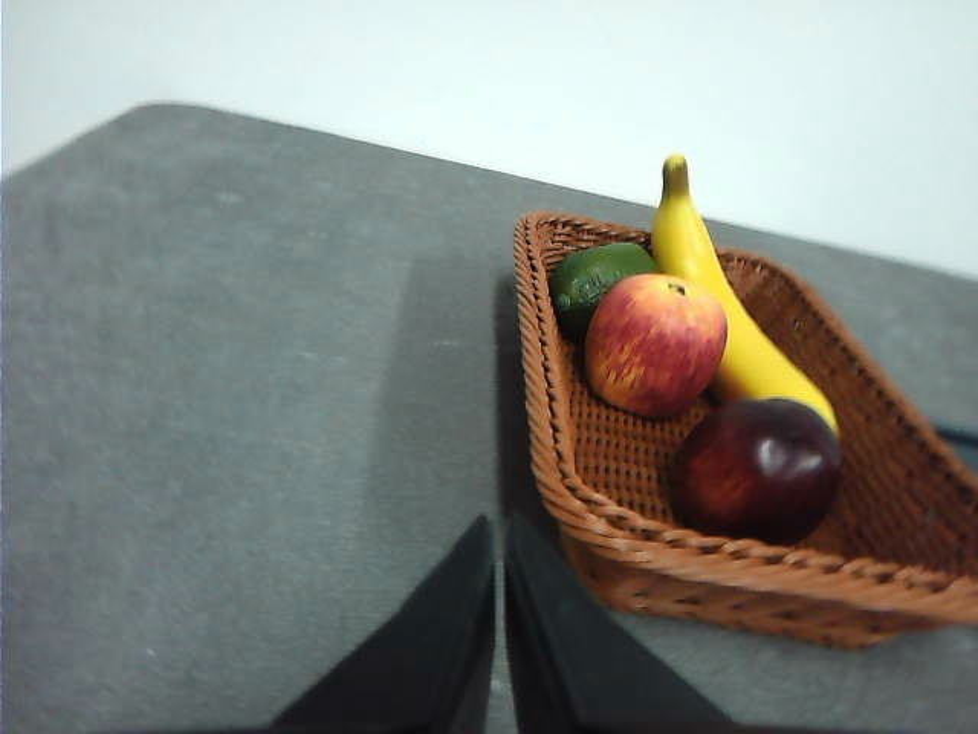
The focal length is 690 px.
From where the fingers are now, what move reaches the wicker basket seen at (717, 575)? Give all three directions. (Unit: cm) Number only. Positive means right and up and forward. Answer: (6.7, -6.6, 7.7)
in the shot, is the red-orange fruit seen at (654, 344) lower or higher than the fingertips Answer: higher
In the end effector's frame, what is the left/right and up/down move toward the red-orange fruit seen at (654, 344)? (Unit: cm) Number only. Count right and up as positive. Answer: (7.3, -3.5)
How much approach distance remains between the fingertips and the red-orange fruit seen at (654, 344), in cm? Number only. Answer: 21.0
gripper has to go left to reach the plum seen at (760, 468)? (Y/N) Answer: N
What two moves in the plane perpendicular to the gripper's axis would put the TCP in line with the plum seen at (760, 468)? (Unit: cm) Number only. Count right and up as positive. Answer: (9.8, -5.9)
